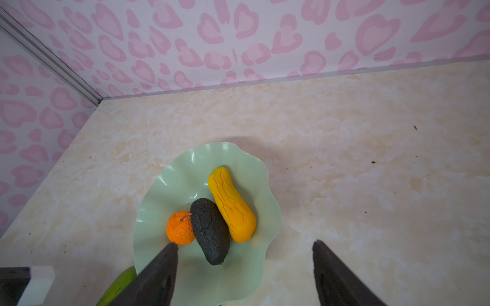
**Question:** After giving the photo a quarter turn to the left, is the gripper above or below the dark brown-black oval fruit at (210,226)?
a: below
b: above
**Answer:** b

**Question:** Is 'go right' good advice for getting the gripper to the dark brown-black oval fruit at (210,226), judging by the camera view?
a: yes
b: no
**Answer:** b

